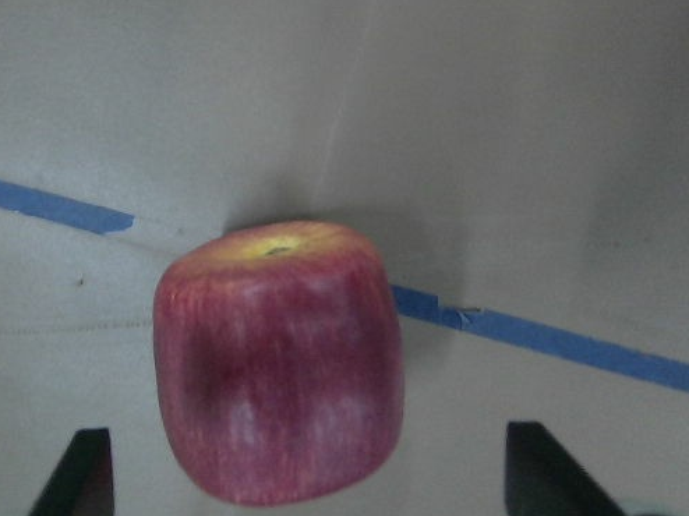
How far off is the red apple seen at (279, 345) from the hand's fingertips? 2.5 cm
